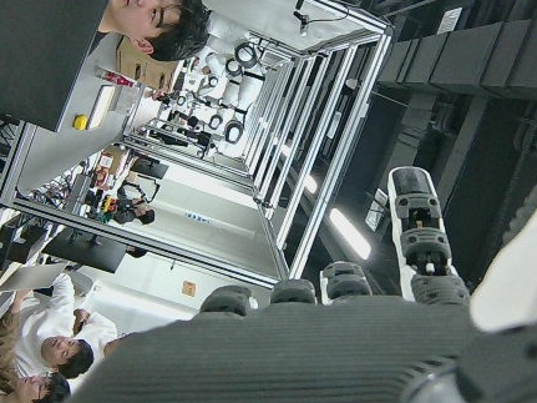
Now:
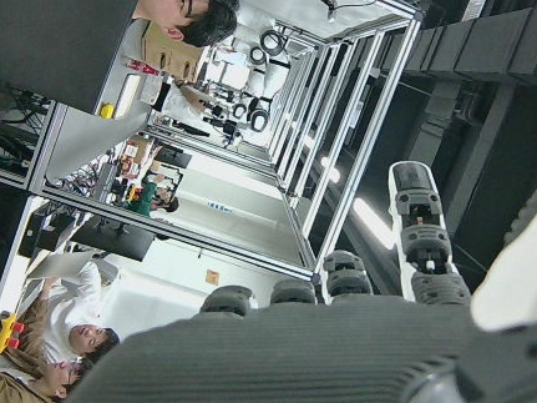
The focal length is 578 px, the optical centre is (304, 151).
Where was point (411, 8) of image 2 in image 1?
[382, 23]
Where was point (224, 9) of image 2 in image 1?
[195, 22]
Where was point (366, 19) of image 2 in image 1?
[340, 32]
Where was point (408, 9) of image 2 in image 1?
[378, 24]
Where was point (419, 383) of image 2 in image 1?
on the gripper
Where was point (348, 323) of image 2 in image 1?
on the gripper
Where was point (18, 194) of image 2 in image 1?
out of view
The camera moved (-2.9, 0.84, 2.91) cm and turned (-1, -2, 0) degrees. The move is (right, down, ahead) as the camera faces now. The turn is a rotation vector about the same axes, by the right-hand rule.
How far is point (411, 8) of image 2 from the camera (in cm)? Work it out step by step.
Same point in image 1: (382, 23)
Lens distortion: small
Without the rotation = (382, 23) rotated by (1, 2, 0) degrees = (403, 12)
Shift in x = 403 - 411 = -8 px, too small to triangulate
Depth ≈ 225.9 cm
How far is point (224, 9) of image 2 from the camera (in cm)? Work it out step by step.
Same point in image 1: (195, 22)
Lens distortion: small
Without the rotation = (195, 22) rotated by (1, 2, 0) degrees = (215, 12)
Shift in x = 215 - 224 = -9 px, too small to triangulate
Depth ≈ 148.0 cm
